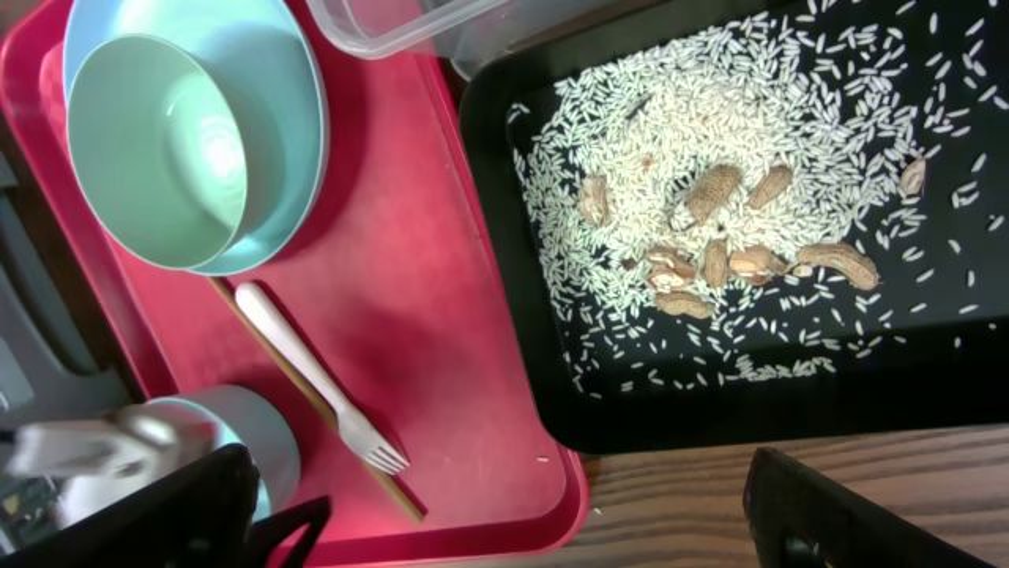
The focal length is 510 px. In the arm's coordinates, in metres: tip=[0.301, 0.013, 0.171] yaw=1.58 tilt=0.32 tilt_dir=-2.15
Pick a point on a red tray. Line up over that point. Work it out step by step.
Red tray: at (383, 283)
Where the gripper would land: (594, 267)
Offset right in the image ≈ -0.121 m
Offset up in the image ≈ -0.018 m
Image right, in the arm's axes = (cos(yaw), sin(yaw)) = (cos(1.58), sin(1.58)) = (-0.009, 1.000)
Image up, in the arm's axes = (-sin(yaw), cos(yaw)) = (-1.000, -0.009)
Move = offset right × image right + offset up × image up = -0.121 × (-0.009, 1.000) + (-0.018) × (-1.000, -0.009) = (0.019, -0.121) m
Goal = tip + move = (0.301, 0.013) + (0.019, -0.121) = (0.320, -0.108) m
Distance to move = √(0.019² + (-0.121)²) = 0.122 m
Lined up before moving (within 0.02 m)? 0.122 ≥ 0.02, so no
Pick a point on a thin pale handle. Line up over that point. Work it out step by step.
Thin pale handle: at (254, 302)
Where the gripper would land: (594, 267)
Offset right in the image ≈ -0.211 m
Offset up in the image ≈ -0.035 m
Image right, in the arm's axes = (cos(yaw), sin(yaw)) = (cos(1.58), sin(1.58)) = (-0.009, 1.000)
Image up, in the arm's axes = (-sin(yaw), cos(yaw)) = (-1.000, -0.009)
Move = offset right × image right + offset up × image up = -0.211 × (-0.009, 1.000) + (-0.035) × (-1.000, -0.009) = (0.037, -0.211) m
Goal = tip + move = (0.301, 0.013) + (0.037, -0.211) = (0.338, -0.198) m
Distance to move = √(0.037² + (-0.211)²) = 0.214 m
Lined up before moving (within 0.02 m)? 0.214 ≥ 0.02, so no
